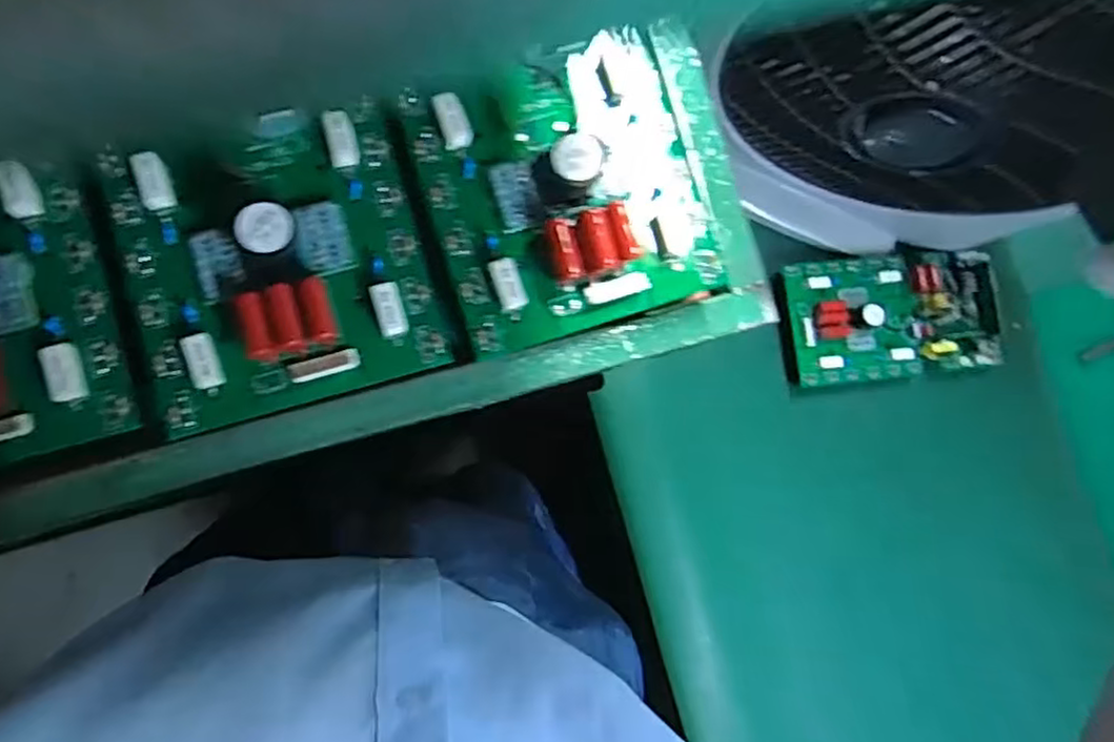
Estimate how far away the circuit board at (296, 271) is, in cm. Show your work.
Edge pixels: (124, 300), (419, 228)
Real size ≈ 12.7 cm
Size in the image = √((419 − 124)² + (300 − 228)²) = 304 px
Focal length ≈ 730 px
Distance = focal length × real size / size in the image = 730 × 12.7 / 304 = 30.5 cm
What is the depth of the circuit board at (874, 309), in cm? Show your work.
Edge pixels: (782, 331), (998, 302)
Real size ≈ 22.1 cm
Size in the image = √((998 − 782)² + (331 − 302)²) = 218 px
Distance = focal length × real size / size in the image = 730 × 22.1 / 218 = 74.0 cm
